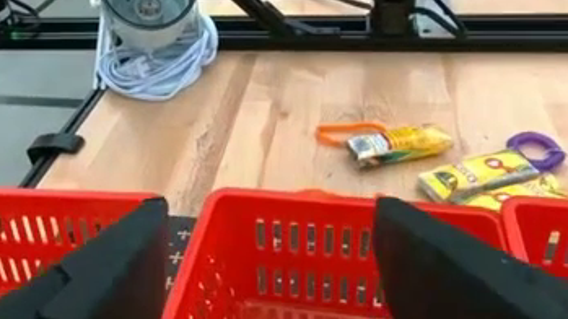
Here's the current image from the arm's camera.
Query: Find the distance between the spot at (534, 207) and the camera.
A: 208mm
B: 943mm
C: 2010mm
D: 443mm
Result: A
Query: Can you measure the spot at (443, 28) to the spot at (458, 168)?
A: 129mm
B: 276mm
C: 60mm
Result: B
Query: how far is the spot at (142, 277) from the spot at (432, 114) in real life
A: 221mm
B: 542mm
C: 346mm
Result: B
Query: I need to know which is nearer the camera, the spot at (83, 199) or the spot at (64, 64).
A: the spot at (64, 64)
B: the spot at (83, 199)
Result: B
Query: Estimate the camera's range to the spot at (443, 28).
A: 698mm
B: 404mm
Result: A
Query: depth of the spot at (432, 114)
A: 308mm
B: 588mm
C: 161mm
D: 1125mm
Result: B
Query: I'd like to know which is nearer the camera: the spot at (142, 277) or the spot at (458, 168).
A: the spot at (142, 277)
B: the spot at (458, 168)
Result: A
